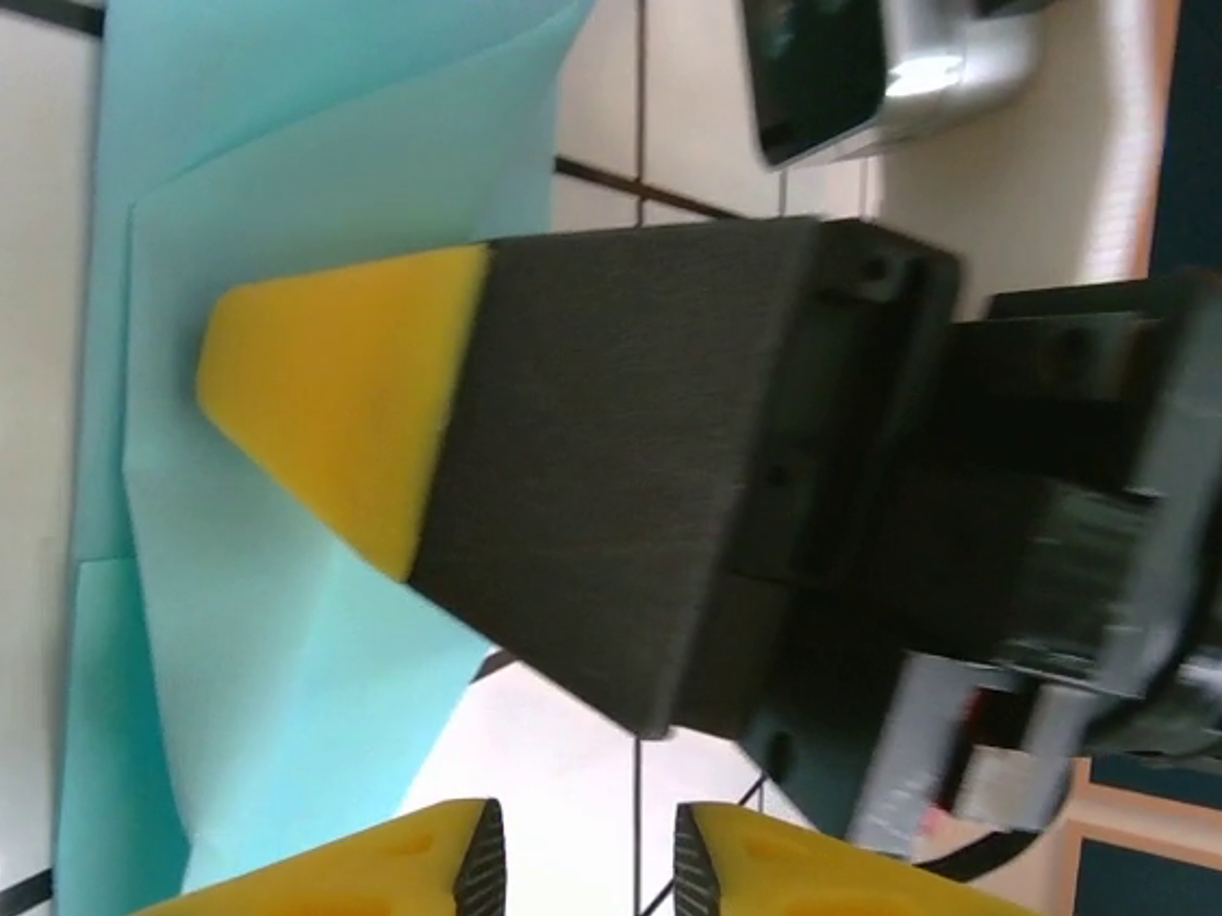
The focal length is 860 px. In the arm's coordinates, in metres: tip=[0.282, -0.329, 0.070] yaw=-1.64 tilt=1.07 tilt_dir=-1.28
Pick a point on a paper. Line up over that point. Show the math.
Paper: at (281, 135)
Going straight down, the gripper lands at: (235, 732)
Offset right in the picture ≈ 0.011 m
Offset up in the picture ≈ 0.084 m
Picture right, in the arm's axes = (cos(yaw), sin(yaw)) = (cos(-1.64), sin(-1.64)) = (-0.069, -0.998)
Picture up, in the arm's axes = (-sin(yaw), cos(yaw)) = (0.998, -0.069)
Move = offset right × picture right + offset up × picture up = 0.011 × (-0.069, -0.998) + 0.084 × (0.998, -0.069) = (0.083, -0.017) m
Target = tip + move = (0.282, -0.329) + (0.083, -0.017) = (0.365, -0.346) m
Distance to move = √(0.083² + (-0.017)²) = 0.085 m
Lined up before the move (within 0.02 m)? 0.085 ≥ 0.02, so no
